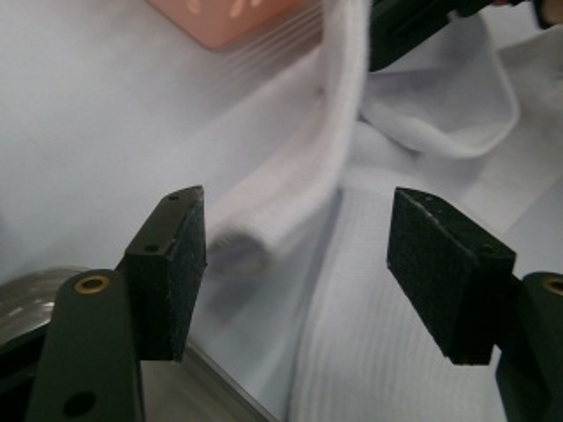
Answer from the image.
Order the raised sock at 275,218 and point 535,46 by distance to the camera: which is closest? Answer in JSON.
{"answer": "raised sock at 275,218"}

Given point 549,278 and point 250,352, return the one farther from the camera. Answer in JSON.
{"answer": "point 250,352"}

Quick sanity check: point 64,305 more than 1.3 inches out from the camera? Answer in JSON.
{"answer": true}

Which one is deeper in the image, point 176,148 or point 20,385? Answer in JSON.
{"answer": "point 176,148"}

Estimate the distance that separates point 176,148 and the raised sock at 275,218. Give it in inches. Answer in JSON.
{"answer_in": 2.5}

